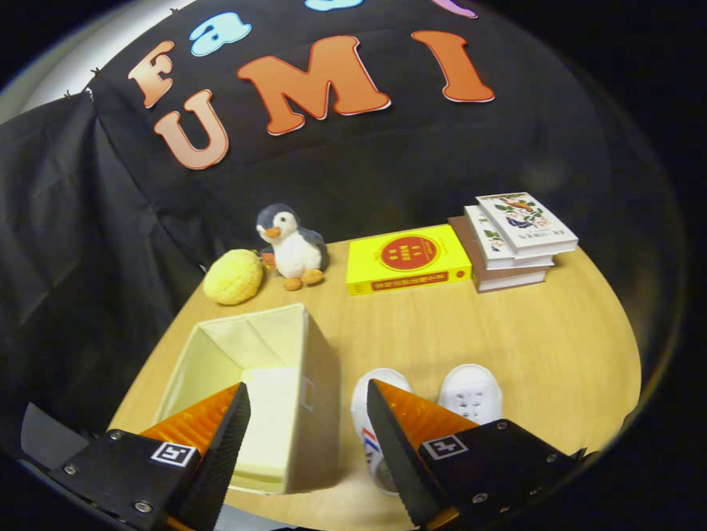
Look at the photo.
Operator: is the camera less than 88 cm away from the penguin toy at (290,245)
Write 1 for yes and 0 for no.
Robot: 1
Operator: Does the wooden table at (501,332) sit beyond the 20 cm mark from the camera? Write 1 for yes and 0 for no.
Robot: 1
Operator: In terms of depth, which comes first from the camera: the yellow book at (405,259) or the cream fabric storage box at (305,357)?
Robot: the cream fabric storage box
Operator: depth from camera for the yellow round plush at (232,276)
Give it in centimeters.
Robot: 60.1 cm
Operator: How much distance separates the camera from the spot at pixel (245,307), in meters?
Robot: 0.612 m
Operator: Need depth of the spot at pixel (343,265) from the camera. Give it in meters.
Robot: 0.657 m
